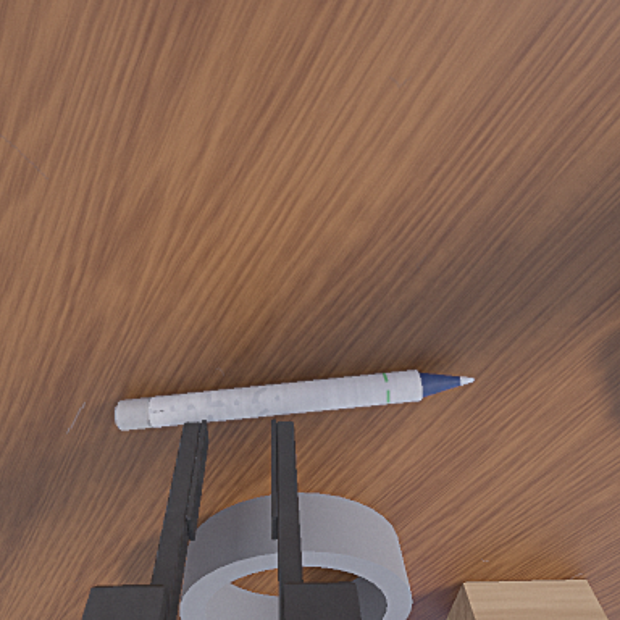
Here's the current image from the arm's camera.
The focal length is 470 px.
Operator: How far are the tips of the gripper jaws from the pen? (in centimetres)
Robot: 1.7 cm
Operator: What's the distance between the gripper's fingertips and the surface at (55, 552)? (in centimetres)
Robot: 12.6 cm
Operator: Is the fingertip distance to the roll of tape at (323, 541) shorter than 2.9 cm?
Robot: Nope
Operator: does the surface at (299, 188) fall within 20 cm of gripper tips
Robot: Yep
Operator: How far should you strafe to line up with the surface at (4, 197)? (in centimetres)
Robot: Left 5.6 cm
